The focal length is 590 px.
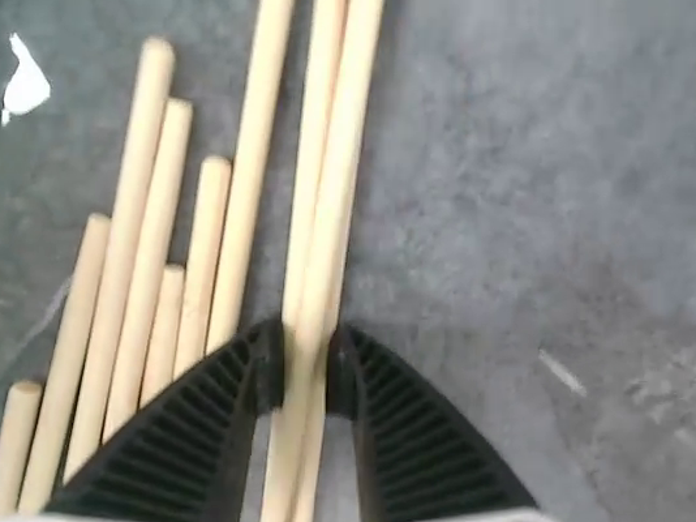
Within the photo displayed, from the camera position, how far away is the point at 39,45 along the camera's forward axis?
0.100 m

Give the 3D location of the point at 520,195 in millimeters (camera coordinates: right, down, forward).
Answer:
(34, -13, 115)

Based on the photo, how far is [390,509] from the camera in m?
0.082

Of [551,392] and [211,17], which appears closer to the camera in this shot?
[211,17]

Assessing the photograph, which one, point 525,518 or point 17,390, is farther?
point 17,390

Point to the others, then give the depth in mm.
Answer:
(154, 234), 107 mm

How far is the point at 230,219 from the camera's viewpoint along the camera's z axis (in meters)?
0.109

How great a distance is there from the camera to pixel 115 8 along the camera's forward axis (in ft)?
0.325

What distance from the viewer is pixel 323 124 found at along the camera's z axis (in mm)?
105

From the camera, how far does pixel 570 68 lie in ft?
0.354

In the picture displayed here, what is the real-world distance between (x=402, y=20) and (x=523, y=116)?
2.9 centimetres

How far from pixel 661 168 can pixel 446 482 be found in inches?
2.94

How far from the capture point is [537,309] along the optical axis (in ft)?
0.402

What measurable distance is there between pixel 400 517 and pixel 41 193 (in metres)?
0.083

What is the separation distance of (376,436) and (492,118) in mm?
61

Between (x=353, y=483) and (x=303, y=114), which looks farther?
(x=353, y=483)

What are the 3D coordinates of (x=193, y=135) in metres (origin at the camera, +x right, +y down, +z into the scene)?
(-0.028, -0.023, 0.106)

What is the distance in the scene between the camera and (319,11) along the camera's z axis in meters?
0.100
